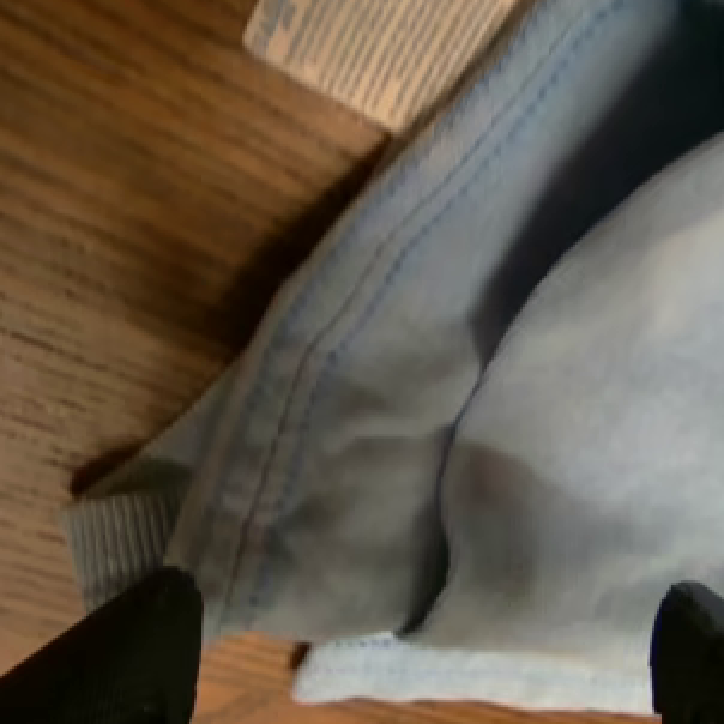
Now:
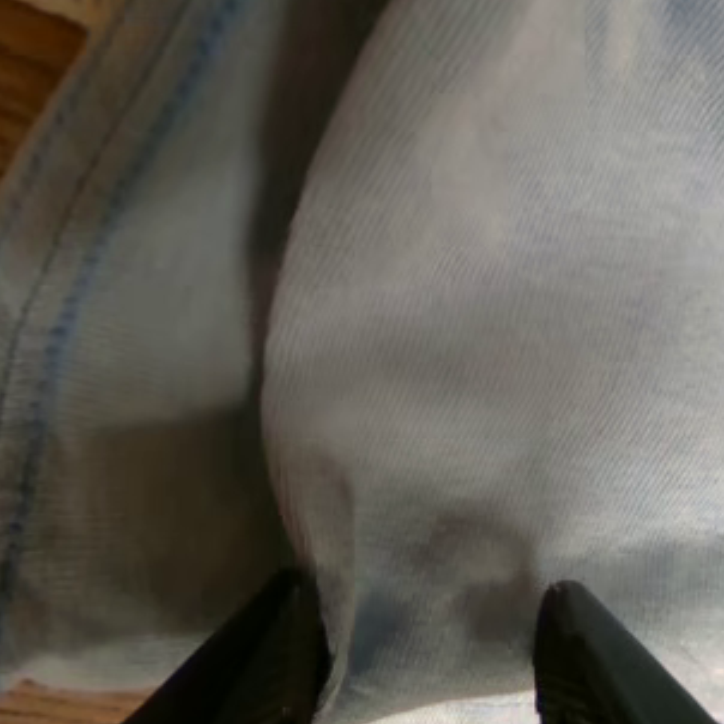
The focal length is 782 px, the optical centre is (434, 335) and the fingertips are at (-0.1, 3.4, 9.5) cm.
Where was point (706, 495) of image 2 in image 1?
out of view
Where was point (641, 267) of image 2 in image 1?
out of view
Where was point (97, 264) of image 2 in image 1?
[374, 309]
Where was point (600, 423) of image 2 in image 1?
[703, 464]
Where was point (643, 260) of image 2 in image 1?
out of view
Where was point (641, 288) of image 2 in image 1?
out of view
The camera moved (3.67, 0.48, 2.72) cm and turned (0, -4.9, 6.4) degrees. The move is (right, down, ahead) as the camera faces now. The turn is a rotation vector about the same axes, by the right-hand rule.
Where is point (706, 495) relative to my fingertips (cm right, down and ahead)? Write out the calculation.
Match in image 1: out of view, so can't triangulate
Estimated depth ≈ 11.3 cm
Right of the camera = (x - centre x) × depth / focal length = (706 - 434) × 11.3 / 782 = 3.9 cm
Down from the camera = (y - centre y) × depth / focal length = (495 - 335) × 11.3 / 782 = 2.3 cm
Offset = (right, down, depth) - fingertips = (3.9, 2.3, 11.3) - (-0.1, 3.4, 9.5) = (4.0, -1.1, 1.8) cm
Between the fingers? no
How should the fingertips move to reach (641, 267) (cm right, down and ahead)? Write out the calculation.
Match in image 1: out of view, so can't triangulate
Estimated depth ≈ 9.9 cm
Right of the camera = (x - centre x) × depth / focal length = (641 - 434) × 9.9 / 782 = 2.6 cm
Down from the camera = (y - centre y) × depth / focal length = (267 - 335) × 9.9 / 782 = -0.9 cm
Offset = (right, down, depth) - fingertips = (2.6, -0.9, 9.9) - (-0.1, 3.4, 9.5) = (2.7, -4.3, 0.4) cm
Between the fingers? no
